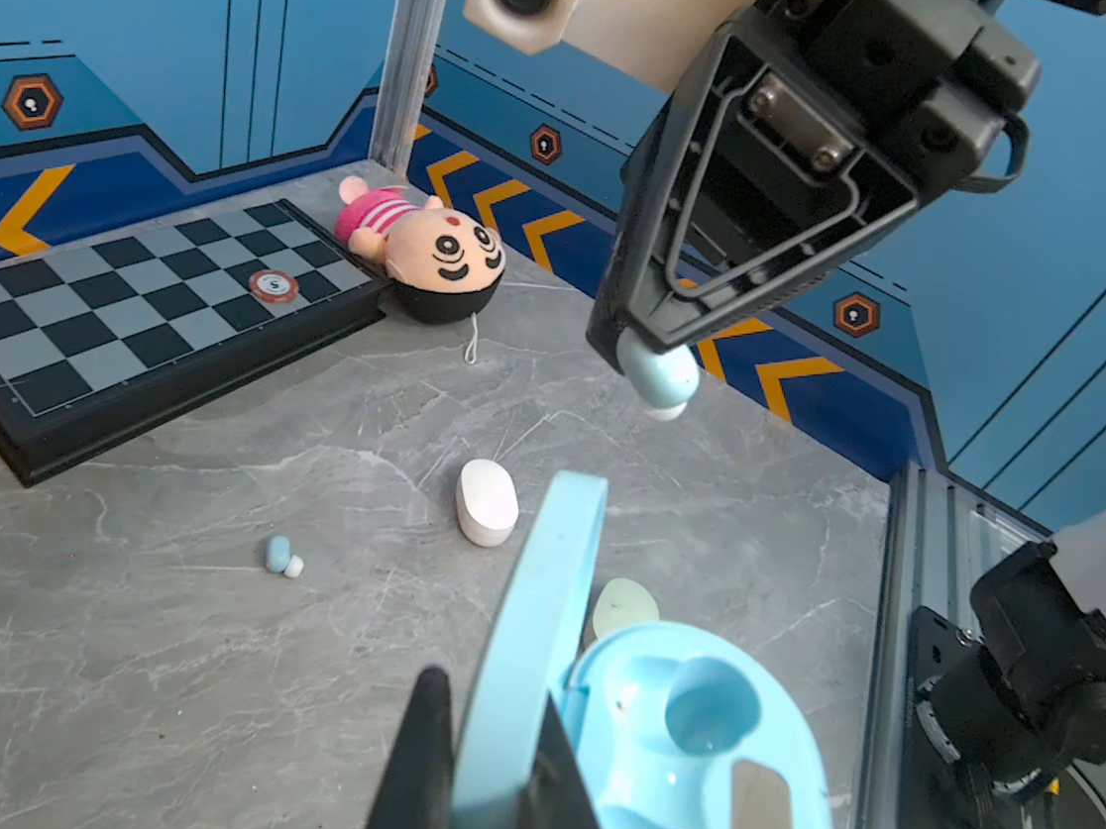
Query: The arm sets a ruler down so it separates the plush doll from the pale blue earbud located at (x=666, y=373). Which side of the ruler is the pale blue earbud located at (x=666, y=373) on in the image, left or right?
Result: right
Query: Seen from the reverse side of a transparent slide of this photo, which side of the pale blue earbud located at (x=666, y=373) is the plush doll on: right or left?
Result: right
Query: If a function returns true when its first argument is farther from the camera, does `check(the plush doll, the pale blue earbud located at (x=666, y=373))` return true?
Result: yes
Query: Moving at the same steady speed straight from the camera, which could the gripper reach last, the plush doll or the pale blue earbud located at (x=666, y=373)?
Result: the plush doll
